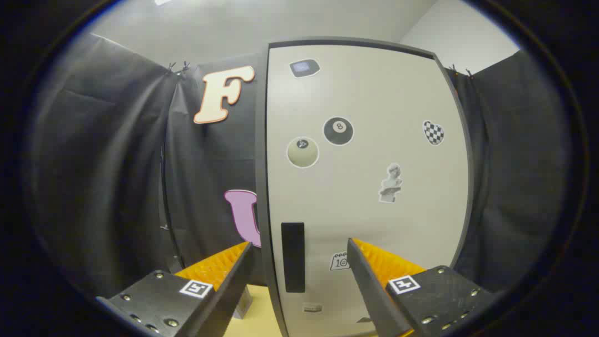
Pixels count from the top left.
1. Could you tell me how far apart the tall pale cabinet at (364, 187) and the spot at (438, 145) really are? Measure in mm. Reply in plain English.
Roughly 156 millimetres.
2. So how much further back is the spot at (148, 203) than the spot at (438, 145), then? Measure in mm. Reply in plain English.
My estimate is 334 millimetres.
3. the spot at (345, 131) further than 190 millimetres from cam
Yes.
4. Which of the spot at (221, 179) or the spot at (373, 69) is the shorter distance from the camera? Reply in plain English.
The spot at (373, 69) is in front.
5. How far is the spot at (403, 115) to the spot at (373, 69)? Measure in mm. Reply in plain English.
Looks like 105 millimetres.
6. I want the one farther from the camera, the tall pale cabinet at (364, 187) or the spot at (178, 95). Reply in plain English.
I think the spot at (178, 95).
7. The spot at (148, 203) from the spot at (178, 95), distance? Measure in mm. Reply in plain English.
About 585 millimetres, straight-line.
